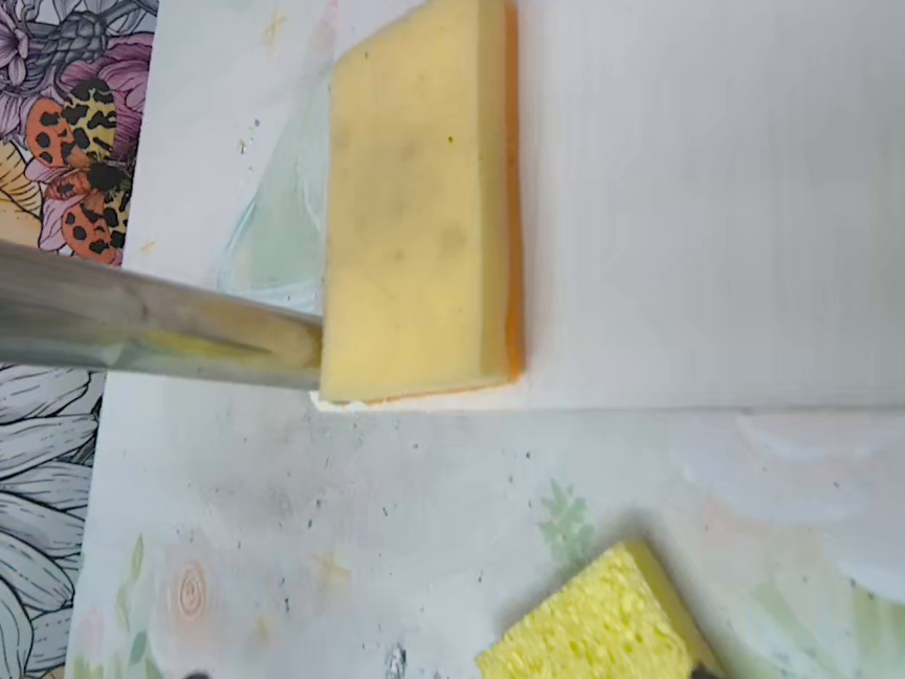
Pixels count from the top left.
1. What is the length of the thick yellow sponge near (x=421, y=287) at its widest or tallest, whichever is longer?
About 11.5 cm, I think.
